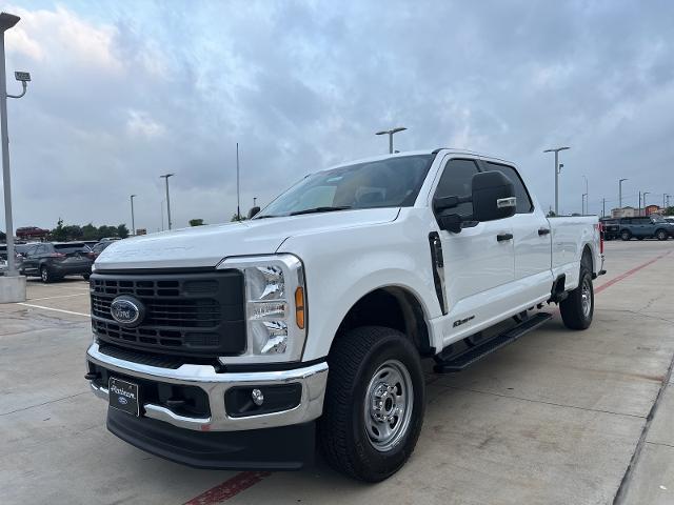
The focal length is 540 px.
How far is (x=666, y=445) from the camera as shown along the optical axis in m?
3.41

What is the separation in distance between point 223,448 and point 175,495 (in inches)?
27.2

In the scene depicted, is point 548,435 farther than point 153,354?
Yes

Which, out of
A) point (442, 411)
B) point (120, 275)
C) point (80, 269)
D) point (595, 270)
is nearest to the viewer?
point (120, 275)

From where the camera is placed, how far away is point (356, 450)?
111 inches

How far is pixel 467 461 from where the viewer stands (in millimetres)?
3309

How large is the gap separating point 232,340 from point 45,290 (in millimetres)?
15859

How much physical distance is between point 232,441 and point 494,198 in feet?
7.08

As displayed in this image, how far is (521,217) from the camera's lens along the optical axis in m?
5.05

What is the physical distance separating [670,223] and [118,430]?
40.8 meters

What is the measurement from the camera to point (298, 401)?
2.57 m

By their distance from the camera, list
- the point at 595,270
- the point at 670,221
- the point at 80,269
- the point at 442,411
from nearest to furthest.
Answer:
the point at 442,411, the point at 595,270, the point at 80,269, the point at 670,221

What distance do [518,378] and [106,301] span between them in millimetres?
3600

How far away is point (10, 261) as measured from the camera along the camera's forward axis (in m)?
13.7

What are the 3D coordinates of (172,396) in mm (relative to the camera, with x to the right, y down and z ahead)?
(-835, 728, 2750)

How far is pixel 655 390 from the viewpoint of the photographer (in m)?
4.48

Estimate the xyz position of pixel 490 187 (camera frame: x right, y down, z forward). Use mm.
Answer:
(990, -419, 3510)

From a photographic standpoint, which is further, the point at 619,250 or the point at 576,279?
the point at 619,250

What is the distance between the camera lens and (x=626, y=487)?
2.93 m

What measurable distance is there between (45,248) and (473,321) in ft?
64.4

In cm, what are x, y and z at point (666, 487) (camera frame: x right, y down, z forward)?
(176, 126, 290)

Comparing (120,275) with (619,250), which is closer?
(120,275)

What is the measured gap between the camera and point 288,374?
255 cm
